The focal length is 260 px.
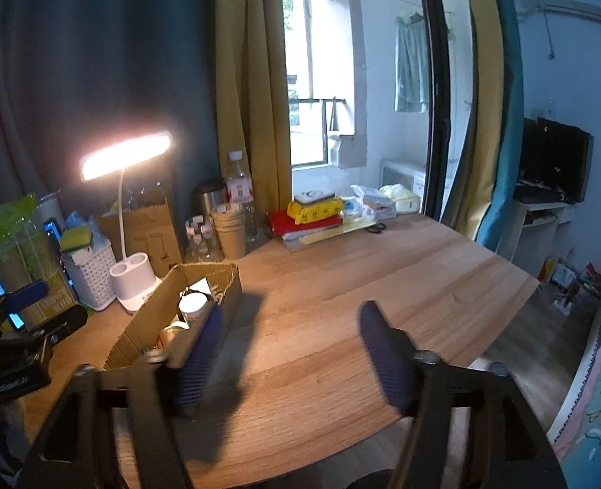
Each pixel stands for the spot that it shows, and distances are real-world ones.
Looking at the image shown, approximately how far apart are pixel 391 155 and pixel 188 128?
243.0 cm

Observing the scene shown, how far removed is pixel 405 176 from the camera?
228.7 cm

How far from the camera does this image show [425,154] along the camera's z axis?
7.470 feet

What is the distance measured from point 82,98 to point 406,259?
0.836 m

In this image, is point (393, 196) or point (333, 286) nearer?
point (333, 286)

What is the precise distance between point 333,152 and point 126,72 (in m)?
2.229

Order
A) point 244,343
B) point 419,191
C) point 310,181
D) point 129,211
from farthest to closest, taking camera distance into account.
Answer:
point 310,181 → point 419,191 → point 129,211 → point 244,343

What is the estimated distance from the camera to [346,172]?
98.07 inches

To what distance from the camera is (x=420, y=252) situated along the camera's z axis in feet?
1.871

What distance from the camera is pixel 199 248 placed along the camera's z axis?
538 mm

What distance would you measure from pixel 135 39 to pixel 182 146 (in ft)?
0.998

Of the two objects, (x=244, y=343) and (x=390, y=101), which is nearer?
(x=244, y=343)

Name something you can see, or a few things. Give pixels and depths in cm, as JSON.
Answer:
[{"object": "box", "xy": [145, 332], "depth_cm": 34.3}]

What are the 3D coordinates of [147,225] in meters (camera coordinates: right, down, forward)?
(-0.309, -0.036, 0.471)

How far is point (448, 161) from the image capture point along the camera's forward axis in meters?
1.125

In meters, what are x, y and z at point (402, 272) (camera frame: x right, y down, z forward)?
(0.210, 0.058, 0.513)

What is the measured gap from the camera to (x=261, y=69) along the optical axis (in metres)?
0.514

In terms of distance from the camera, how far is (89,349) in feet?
1.073
